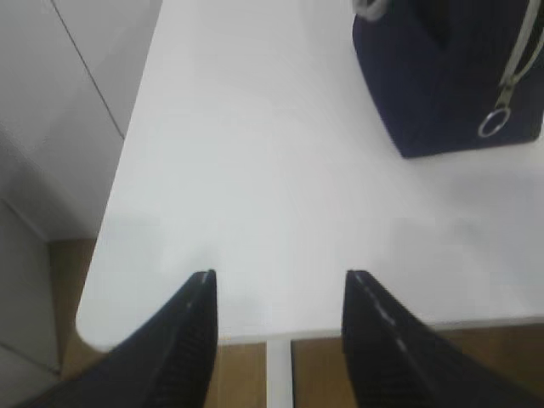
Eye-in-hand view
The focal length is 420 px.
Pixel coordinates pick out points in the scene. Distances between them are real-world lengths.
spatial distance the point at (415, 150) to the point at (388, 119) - 1.8 inches.
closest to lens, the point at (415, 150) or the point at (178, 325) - The point at (178, 325).
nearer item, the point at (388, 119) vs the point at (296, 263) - The point at (296, 263).
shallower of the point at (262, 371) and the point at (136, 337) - The point at (136, 337).
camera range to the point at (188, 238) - 14.3 inches.
